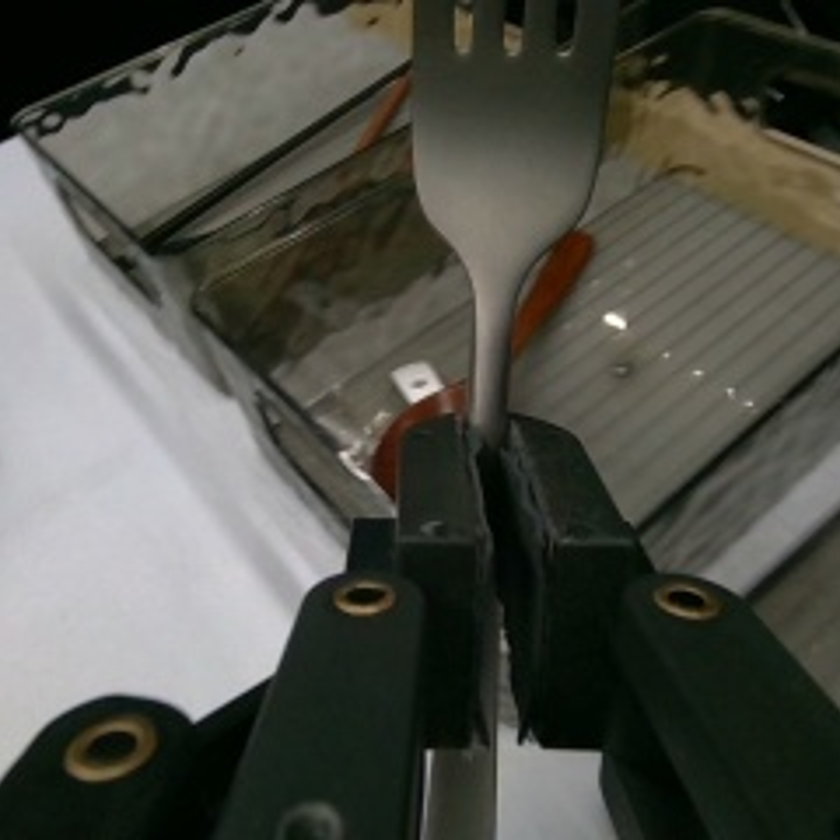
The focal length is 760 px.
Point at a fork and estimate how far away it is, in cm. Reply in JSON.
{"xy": [505, 103], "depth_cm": 8.9}
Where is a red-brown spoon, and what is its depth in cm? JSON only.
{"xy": [568, 264], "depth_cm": 33.1}
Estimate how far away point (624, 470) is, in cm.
27.0
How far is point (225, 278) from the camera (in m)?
0.268
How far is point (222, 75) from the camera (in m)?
0.396
